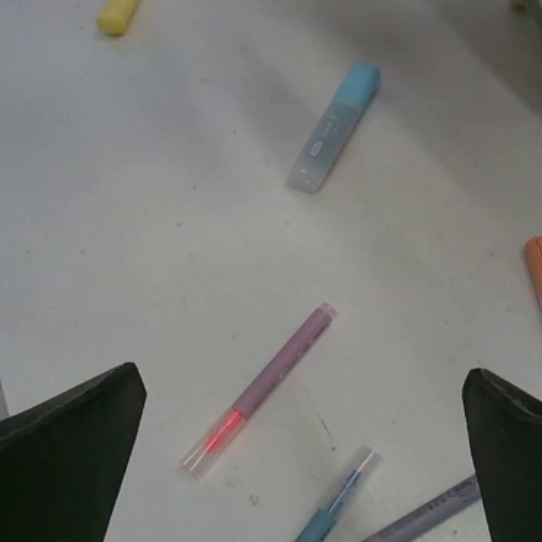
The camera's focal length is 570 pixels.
Suppose the purple pen at (x=203, y=455) and the blue pen at (x=356, y=92) switched positions. On which side of the blue pen at (x=356, y=92) would the purple pen at (x=203, y=455) then be, left or right? -> right
Which way should the blue pen at (x=356, y=92) slide to get farther from the centre of the photo, right or left? -> right
